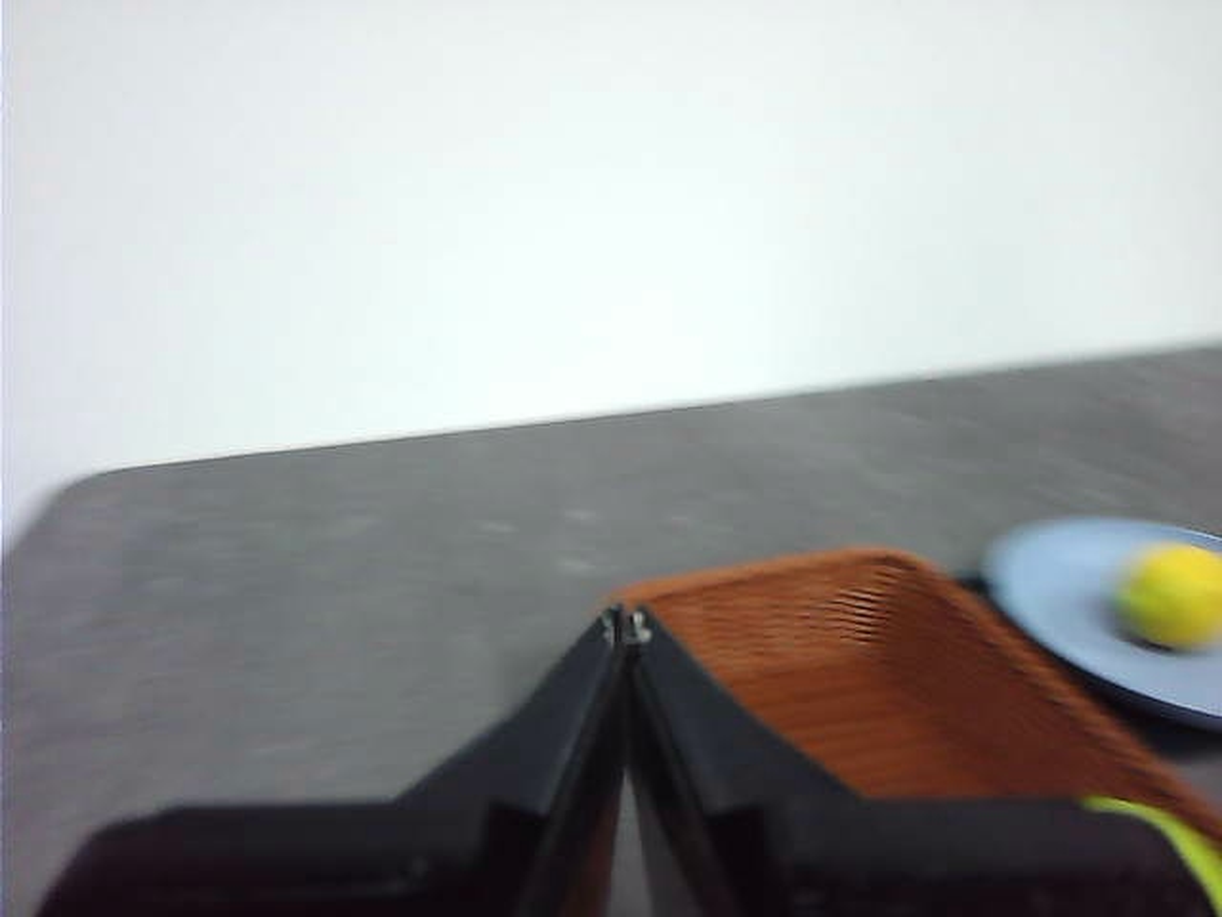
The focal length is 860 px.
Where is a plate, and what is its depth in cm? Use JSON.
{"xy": [1054, 572], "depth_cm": 56.4}
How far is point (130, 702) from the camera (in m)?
0.490
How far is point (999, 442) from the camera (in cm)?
75.9
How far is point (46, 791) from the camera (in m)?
0.432
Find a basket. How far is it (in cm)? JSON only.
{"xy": [860, 650], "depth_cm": 49.8}
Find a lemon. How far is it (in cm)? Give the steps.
Location: (1169, 600)
Opposite edges: (1169, 545), (1169, 646)
Apparent size = 646 - 545 = 101 px
Real size ~ 5.8 cm
Distance from the camera = focal length * real size / apparent size = 860 * 5.8 / 101 = 49.4 cm
